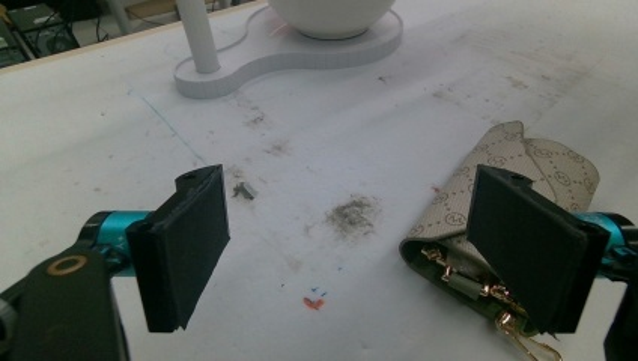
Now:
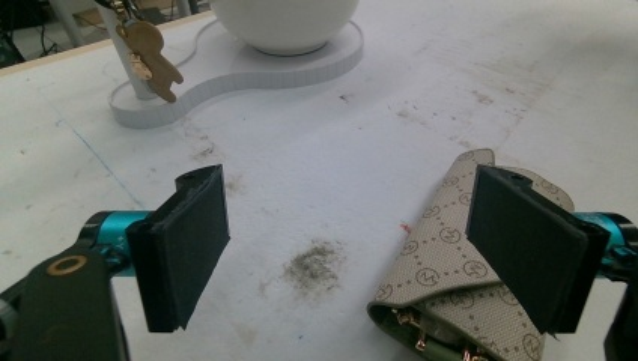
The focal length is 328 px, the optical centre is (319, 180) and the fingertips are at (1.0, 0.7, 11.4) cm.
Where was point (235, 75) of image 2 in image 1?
[282, 56]
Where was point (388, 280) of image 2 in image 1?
[420, 222]
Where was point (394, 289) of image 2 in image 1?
[426, 227]
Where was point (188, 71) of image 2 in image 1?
[241, 50]
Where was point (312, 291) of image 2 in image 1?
[350, 234]
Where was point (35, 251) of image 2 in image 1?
[118, 190]
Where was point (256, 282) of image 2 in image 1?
[302, 224]
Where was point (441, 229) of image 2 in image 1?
[470, 184]
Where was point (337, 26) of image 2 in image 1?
[378, 14]
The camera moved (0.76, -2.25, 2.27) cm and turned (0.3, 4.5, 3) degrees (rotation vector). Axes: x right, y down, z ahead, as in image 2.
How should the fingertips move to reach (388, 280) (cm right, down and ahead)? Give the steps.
Match in image 1: (420, 222)
Lens distortion: small
With the camera's turn undone = (420, 222) rotated by (-0.3, -4.5, -3) degrees = (395, 218)
Disparity in y = 218 - 280 = -62 px
Pixels from centre = 218 - 180 = 38 px
Depth = (focal length * move down - pixels from centre * move ahead) / disparity = (328 * (-2.25) - 38 * 2.27) / (-62) = (-738 - 86.26) / (-62) = -824.26 / (-62) = 13.3 cm
Right of the camera = (x - centre x) * depth / focal length = (388 - 319) * 13.3 / 328 = 2.8 cm
Down from the camera = (y - centre y) * depth / focal length = (280 - 180) * 13.3 / 328 = 4.1 cm
Offset = (right, down, depth) - fingertips = (2.8, 4.1, 13.3) - (1.0, 0.7, 11.4) = (1.8, 3.4, 1.9) cm
If I closed now, would that point be between the fingertips? no
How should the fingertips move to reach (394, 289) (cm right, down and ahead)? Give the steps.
Match in image 1: (426, 227)
Lens distortion: small
With the camera's turn undone = (426, 227) rotated by (-0.3, -4.5, -3) degrees = (401, 223)
Disparity in y = 223 - 289 = -66 px
Pixels from centre = 223 - 180 = 43 px
Depth = (focal length * move down - pixels from centre * move ahead) / disparity = (328 * (-2.25) - 43 * 2.27) / (-66) = (-738 - 97.61) / (-66) = -835.61 / (-66) = 12.7 cm
Right of the camera = (x - centre x) * depth / focal length = (394 - 319) * 12.7 / 328 = 2.9 cm
Down from the camera = (y - centre y) * depth / focal length = (289 - 180) * 12.7 / 328 = 4.2 cm
Offset = (right, down, depth) - fingertips = (2.9, 4.2, 12.7) - (1.0, 0.7, 11.4) = (1.9, 3.5, 1.3) cm
If I closed now, would that point be between the fingertips? no
